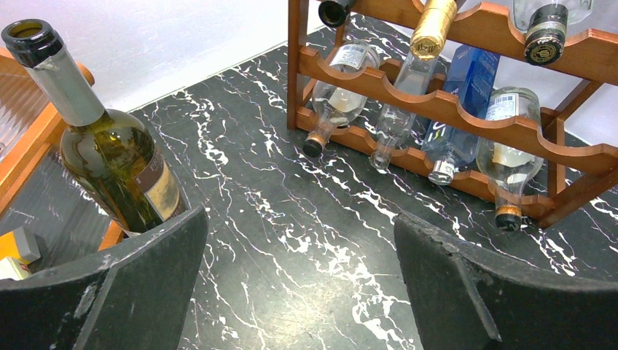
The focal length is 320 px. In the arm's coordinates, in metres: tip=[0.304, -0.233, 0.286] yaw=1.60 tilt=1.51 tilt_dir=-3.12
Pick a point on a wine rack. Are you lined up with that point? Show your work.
Wine rack: at (589, 62)
Where the gripper would land if lowered vertically: (286, 330)
Gap right in the image ≈ 0.274 m
Gap up in the image ≈ 0.185 m
Image right, in the arm's axes = (cos(yaw), sin(yaw)) = (cos(1.60), sin(1.60)) = (-0.029, 1.000)
Image up, in the arm's axes = (-sin(yaw), cos(yaw)) = (-1.000, -0.029)
Move = gap right × image right + gap up × image up = 0.274 × (-0.029, 1.000) + 0.185 × (-1.000, -0.029) = (-0.193, 0.269) m
New position = tip + move = (0.304, -0.233) + (-0.193, 0.269) = (0.111, 0.036) m
Distance to move = √((-0.193)² + 0.269²) = 0.331 m
Lined up (within 0.02 m)? 0.331 ≥ 0.02, so no
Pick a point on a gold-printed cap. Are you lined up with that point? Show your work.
Gold-printed cap: at (428, 40)
Where the gripper would land if lowered vertically: (286, 330)
Gap right in the image ≈ 0.110 m
Gap up in the image ≈ 0.177 m
Image right, in the arm's axes = (cos(yaw), sin(yaw)) = (cos(1.60), sin(1.60)) = (-0.029, 1.000)
Image up, in the arm's axes = (-sin(yaw), cos(yaw)) = (-1.000, -0.029)
Move = gap right × image right + gap up × image up = 0.110 × (-0.029, 1.000) + 0.177 × (-1.000, -0.029) = (-0.180, 0.105) m
New position = tip + move = (0.304, -0.233) + (-0.180, 0.105) = (0.124, -0.128) m
Distance to move = √((-0.180)² + 0.105²) = 0.208 m
Lined up (within 0.02 m)? 0.208 ≥ 0.02, so no
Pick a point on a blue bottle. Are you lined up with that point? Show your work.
Blue bottle: at (449, 147)
Where the gripper would land if lowered vertically: (286, 330)
Gap right in the image ≈ 0.231 m
Gap up in the image ≈ 0.233 m
Image right, in the arm's axes = (cos(yaw), sin(yaw)) = (cos(1.60), sin(1.60)) = (-0.029, 1.000)
Image up, in the arm's axes = (-sin(yaw), cos(yaw)) = (-1.000, -0.029)
Move = gap right × image right + gap up × image up = 0.231 × (-0.029, 1.000) + 0.233 × (-1.000, -0.029) = (-0.240, 0.224) m
New position = tip + move = (0.304, -0.233) + (-0.240, 0.224) = (0.064, -0.009) m
Distance to move = √((-0.240)² + 0.224²) = 0.328 m
Lined up (within 0.02 m)? 0.328 ≥ 0.02, so no
